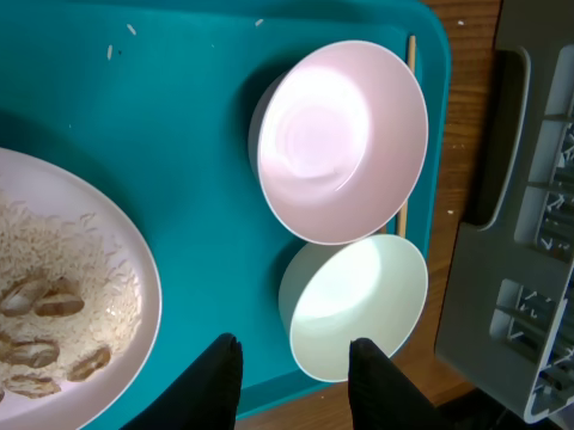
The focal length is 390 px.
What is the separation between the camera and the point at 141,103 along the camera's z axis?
0.709 ft

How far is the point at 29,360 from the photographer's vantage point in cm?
22.0

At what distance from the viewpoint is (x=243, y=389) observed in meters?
0.32

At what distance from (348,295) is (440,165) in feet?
0.46

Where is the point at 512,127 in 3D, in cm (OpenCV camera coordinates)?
(18.7, -7.3, 31.6)

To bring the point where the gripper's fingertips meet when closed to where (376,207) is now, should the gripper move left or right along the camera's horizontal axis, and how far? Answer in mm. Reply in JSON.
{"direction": "right", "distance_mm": 60}

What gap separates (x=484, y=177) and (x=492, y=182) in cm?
1.1

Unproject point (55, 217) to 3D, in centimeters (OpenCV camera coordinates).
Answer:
(-12.4, 0.2, 21.1)

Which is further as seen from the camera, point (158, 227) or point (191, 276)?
point (191, 276)

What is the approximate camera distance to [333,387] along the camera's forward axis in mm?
363

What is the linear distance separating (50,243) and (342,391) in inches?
11.28

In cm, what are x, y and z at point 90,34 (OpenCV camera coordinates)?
(-9.9, -9.1, 19.6)

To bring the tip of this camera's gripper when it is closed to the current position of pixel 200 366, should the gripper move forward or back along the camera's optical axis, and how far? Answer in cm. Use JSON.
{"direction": "back", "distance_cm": 2.0}

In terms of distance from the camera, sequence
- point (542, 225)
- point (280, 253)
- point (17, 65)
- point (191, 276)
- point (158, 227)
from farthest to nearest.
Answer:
1. point (542, 225)
2. point (280, 253)
3. point (191, 276)
4. point (158, 227)
5. point (17, 65)

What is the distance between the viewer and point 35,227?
20.6cm

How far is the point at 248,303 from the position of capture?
0.29 metres

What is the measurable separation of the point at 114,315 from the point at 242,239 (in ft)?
0.30

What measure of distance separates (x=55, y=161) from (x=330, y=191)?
0.564 feet

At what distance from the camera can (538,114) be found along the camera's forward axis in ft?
0.96

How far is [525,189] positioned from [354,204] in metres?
0.15

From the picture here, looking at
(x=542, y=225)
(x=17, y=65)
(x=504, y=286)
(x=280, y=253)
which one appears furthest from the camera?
(x=504, y=286)

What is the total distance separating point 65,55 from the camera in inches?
7.66

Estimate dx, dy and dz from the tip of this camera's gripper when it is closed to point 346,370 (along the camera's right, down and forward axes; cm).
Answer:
(4.4, 8.6, 20.1)

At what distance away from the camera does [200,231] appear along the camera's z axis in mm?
255

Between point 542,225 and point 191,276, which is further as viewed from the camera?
point 542,225

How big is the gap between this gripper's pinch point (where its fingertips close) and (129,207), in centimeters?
16.9

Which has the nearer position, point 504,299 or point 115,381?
point 115,381
